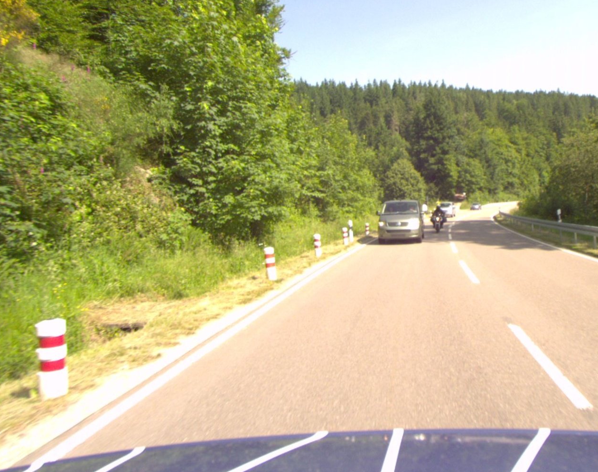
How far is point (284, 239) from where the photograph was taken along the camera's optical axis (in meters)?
15.5

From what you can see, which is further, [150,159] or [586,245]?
[586,245]

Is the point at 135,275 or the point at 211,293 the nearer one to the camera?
the point at 211,293

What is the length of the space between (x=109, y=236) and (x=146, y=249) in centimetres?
86

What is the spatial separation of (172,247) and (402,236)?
390 inches

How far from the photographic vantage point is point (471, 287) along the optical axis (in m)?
8.28

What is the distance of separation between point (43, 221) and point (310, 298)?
4.86 m

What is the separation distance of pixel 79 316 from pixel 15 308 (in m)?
1.08

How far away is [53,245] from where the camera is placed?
8962mm

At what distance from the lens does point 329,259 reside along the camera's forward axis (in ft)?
47.6

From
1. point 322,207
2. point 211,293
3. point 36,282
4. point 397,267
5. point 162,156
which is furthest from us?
point 322,207

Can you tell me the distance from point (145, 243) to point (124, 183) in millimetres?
1797

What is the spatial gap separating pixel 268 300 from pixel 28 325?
3495 millimetres

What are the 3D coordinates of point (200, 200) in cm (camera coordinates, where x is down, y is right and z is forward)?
(-115, -285, 1467)

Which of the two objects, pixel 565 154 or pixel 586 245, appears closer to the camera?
pixel 586 245

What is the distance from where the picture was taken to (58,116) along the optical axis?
11642 millimetres

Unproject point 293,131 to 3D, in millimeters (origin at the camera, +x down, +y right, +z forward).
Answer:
(-4615, -26, 19281)

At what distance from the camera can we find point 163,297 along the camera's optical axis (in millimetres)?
9638

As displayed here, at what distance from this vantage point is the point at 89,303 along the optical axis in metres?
8.49

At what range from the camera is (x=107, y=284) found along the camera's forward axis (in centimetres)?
897

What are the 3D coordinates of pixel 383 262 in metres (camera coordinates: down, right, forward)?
(0.81, 2.72, 13.21)

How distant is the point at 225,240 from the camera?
45.8 ft

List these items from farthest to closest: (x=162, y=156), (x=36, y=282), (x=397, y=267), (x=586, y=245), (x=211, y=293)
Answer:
(x=586, y=245)
(x=162, y=156)
(x=397, y=267)
(x=211, y=293)
(x=36, y=282)
